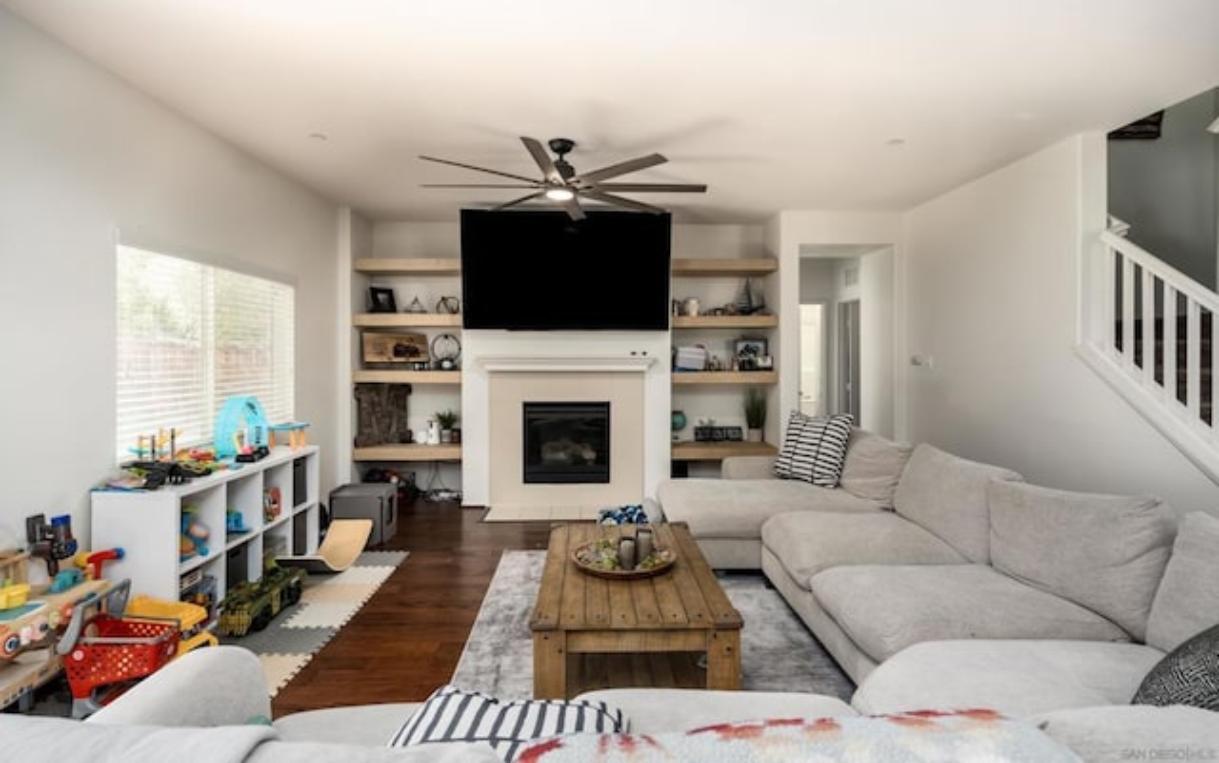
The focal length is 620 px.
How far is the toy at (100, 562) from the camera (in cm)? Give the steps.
Endpoints: (81, 566), (123, 557)
Physical size ≈ 17.8 cm
Apparent size = sqrt((123 - 81)^2 + (566 - 557)^2) = 43 px
Depth = focal length * physical size / apparent size = 620 * 17.8 / 43 = 256.7 cm
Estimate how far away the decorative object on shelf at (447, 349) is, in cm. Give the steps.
Endpoints: (445, 332), (445, 370)
Physical size ≈ 35.7 cm
Apparent size = 370 - 332 = 38 px
Depth = focal length * physical size / apparent size = 620 * 35.7 / 38 = 582.5 cm
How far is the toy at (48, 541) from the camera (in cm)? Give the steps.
Endpoints: (52, 516), (52, 577)
Physical size ≈ 23.8 cm
Apparent size = 577 - 516 = 61 px
Depth = focal length * physical size / apparent size = 620 * 23.8 / 61 = 241.9 cm
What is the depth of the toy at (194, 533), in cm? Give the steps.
Endpoints: (189, 507), (190, 559)
Physical size ≈ 24.8 cm
Apparent size = sqrt((190 - 189)^2 + (559 - 507)^2) = 52 px
Depth = focal length * physical size / apparent size = 620 * 24.8 / 52 = 295.7 cm
